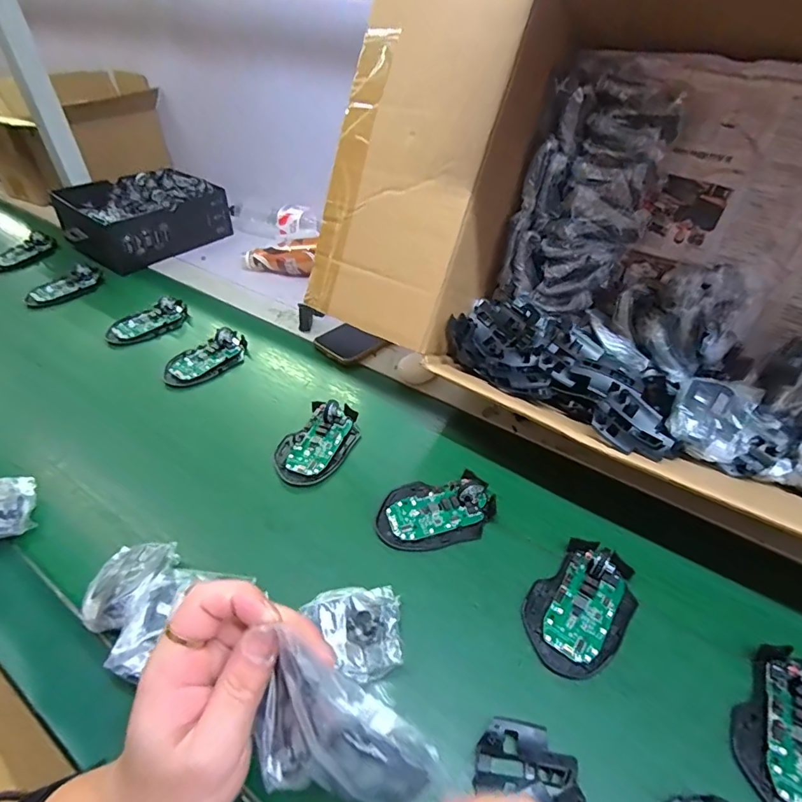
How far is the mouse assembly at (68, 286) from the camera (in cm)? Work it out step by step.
Opposite edges: (27, 306), (100, 270)
Real size ≈ 13.4 cm
Size in pixels = √((100 − 27)² + (306 − 270)²) = 81 px
Focal length ≈ 470 px
Depth = focal length × real size / size in pixels = 470 × 13.4 / 81 = 77.8 cm
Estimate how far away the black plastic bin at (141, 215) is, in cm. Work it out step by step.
Opposite edges: (64, 236), (228, 203)
Real size ≈ 31.0 cm
Size in pixels = √((228 − 64)² + (236 − 203)²) = 167 px
Depth = focal length × real size / size in pixels = 470 × 31.0 / 167 = 87.2 cm
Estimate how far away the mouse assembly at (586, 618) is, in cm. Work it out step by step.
Opposite edges: (623, 560), (539, 660)
Real size ≈ 10.8 cm
Size in pixels = √((623 − 539)² + (660 − 560)²) = 131 px
Depth = focal length × real size / size in pixels = 470 × 10.8 / 131 = 38.7 cm
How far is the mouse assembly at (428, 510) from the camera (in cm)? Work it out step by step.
Opposite edges: (375, 527), (496, 499)
Real size ≈ 12.0 cm
Size in pixels = √((496 − 375)² + (527 − 499)²) = 124 px
Depth = focal length × real size / size in pixels = 470 × 12.0 / 124 = 45.5 cm
